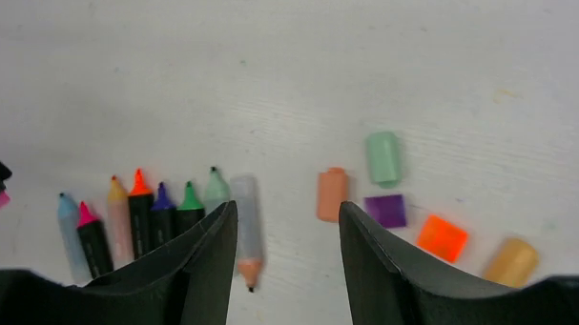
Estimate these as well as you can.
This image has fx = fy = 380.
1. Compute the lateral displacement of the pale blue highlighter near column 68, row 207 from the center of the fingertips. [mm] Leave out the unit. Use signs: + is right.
-243
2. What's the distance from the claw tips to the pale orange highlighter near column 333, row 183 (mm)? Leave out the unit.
162
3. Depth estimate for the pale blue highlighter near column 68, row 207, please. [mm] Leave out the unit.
408
